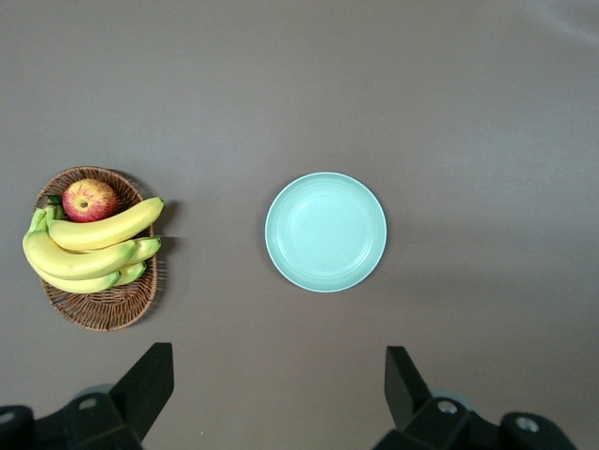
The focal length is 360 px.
Prompt: camera to the spot at pixel x=48, y=134 distance pls
Report lengths in inches. Leave out the unit.
Response: 24.1

Prompt: What depth would a depth sensor at the camera report for the spot at pixel x=39, y=392? Report lengths in inches. Leave out the unit.
Response: 26.6

Prompt: What distance is the spot at pixel x=384, y=427 from the camera at? Report lengths in inches. Leave out the unit.
Response: 26.0

Prompt: How far does the camera sit from the spot at pixel x=238, y=351? Report lengths in inches. Leave out the unit.
Response: 25.7

Prompt: how far away is the spot at pixel x=58, y=309 from the camera in this shot
Report lengths in inches. Leave out the unit.
Response: 24.2

Prompt: How far is the spot at pixel x=48, y=134 from the spot at pixel x=158, y=66? Report lengths in inches. Leave out the unit.
Response: 8.8

Prompt: Find the depth of the spot at pixel x=158, y=66. Report lengths in inches. Leave out the unit.
Response: 23.4

